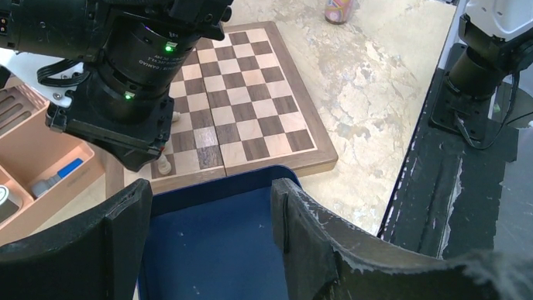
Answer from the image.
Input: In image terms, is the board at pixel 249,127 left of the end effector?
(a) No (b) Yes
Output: a
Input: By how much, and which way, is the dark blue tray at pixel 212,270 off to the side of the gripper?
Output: Left 14mm
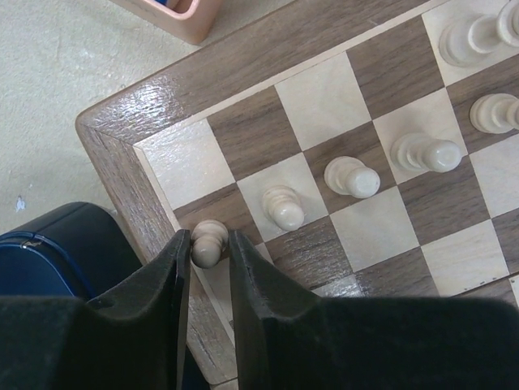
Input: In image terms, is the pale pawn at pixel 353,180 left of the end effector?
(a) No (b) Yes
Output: a
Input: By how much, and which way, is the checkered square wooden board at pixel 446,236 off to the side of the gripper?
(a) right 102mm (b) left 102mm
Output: a
